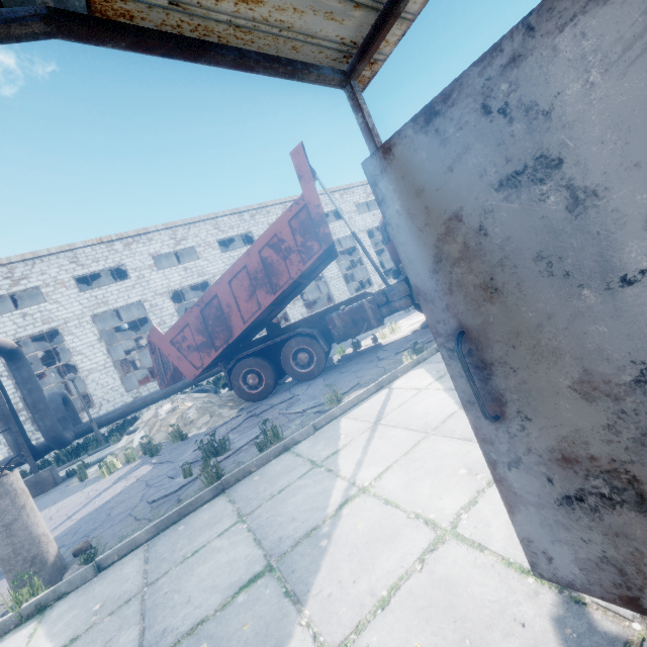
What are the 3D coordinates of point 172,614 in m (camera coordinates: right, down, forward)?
(-1.19, 2.28, 2.54)

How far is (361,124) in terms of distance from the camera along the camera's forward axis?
2.05 meters

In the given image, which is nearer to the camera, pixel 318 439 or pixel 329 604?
pixel 329 604

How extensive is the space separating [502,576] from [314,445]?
3.05 meters

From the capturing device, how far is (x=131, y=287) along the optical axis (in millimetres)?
20719

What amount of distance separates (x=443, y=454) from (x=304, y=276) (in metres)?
7.35

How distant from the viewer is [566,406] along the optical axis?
48.3 inches

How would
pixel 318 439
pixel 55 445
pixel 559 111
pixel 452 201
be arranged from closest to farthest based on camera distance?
pixel 559 111 < pixel 452 201 < pixel 318 439 < pixel 55 445

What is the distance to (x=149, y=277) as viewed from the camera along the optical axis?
69.8ft

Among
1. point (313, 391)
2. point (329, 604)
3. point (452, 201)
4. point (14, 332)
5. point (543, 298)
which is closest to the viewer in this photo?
point (543, 298)

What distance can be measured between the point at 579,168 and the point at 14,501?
5.77 m

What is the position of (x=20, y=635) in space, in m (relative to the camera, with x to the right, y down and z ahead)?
(-2.92, 3.01, 3.12)

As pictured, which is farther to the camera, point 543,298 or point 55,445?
point 55,445

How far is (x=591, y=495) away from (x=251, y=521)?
309cm

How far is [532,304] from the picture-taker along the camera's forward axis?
119 centimetres

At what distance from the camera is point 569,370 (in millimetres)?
1178

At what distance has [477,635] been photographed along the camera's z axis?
1545 millimetres

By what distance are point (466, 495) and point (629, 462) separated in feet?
5.02

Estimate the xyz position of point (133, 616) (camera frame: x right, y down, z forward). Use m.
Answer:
(-1.59, 2.45, 2.71)

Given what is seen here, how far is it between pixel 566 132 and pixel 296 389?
8.09m

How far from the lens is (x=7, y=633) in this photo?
325 cm

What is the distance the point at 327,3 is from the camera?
5.21 feet

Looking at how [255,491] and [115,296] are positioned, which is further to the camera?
[115,296]
